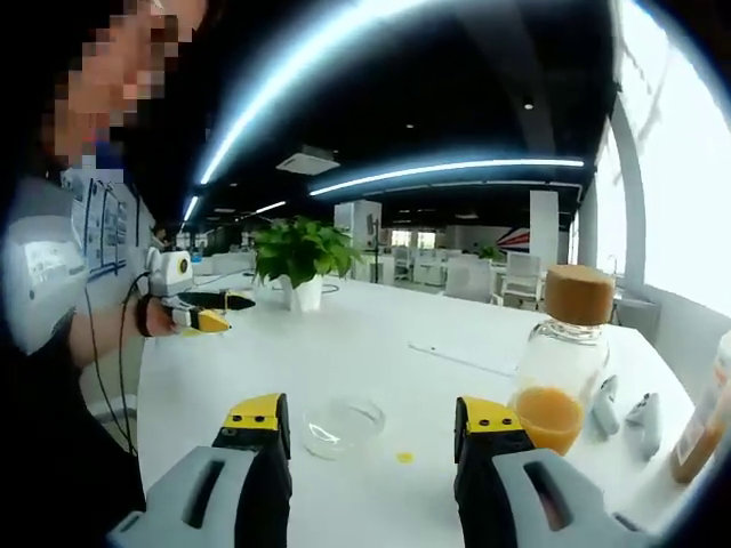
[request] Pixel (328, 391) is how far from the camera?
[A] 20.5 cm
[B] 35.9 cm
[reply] [B]
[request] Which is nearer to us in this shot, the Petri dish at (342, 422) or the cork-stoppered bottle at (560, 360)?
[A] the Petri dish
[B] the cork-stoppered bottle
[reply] [B]
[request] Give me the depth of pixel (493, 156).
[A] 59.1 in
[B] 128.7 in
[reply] [B]
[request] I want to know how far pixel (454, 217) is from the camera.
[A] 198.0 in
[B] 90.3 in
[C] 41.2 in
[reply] [A]
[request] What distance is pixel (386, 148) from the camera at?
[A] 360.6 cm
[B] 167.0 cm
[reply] [A]
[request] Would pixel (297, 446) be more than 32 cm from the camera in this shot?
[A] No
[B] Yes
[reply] [A]
